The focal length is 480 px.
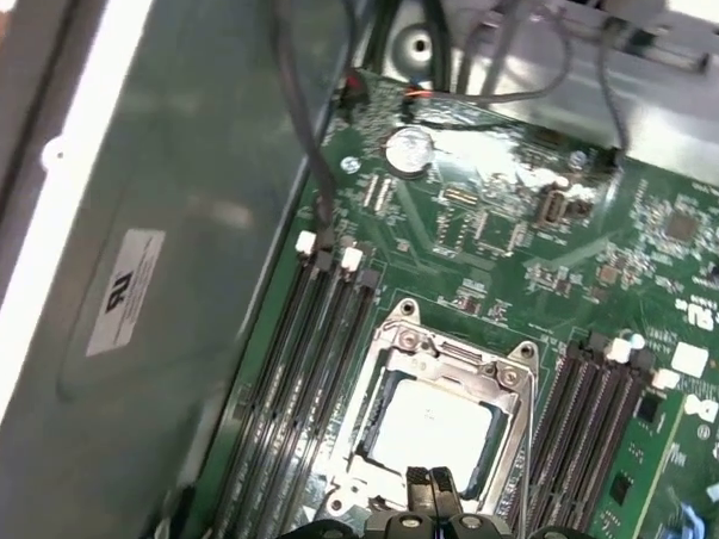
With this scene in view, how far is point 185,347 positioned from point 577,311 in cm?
16.0

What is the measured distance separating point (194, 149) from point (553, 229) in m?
0.155

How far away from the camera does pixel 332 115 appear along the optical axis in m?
0.217

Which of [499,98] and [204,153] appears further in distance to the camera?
[499,98]

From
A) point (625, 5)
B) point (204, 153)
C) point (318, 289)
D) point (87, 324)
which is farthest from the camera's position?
point (318, 289)

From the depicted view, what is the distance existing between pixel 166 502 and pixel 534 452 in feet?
0.528

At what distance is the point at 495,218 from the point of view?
209mm

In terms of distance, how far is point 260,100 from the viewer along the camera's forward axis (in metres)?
0.145

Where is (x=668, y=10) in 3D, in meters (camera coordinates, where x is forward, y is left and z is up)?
(0.127, -0.084, 0.071)

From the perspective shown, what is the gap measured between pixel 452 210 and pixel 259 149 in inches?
3.63

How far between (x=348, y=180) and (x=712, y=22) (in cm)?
13.7

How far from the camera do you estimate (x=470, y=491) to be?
0.201 m

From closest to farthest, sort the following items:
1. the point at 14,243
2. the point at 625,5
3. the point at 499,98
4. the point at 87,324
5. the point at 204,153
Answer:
1. the point at 14,243
2. the point at 87,324
3. the point at 204,153
4. the point at 625,5
5. the point at 499,98

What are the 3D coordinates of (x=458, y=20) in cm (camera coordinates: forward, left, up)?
(23.0, -4.8, 12.2)

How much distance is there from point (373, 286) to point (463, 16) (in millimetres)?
143

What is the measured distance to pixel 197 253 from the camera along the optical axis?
0.141 metres

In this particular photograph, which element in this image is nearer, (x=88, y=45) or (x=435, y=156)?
(x=88, y=45)

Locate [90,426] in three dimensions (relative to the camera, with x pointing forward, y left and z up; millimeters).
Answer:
(117, 67, -39)

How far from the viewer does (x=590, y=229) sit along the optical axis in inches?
8.09

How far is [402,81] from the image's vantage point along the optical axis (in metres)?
0.215

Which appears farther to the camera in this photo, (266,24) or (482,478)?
(482,478)

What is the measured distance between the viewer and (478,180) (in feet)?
0.690

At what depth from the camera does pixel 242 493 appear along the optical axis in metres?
0.214
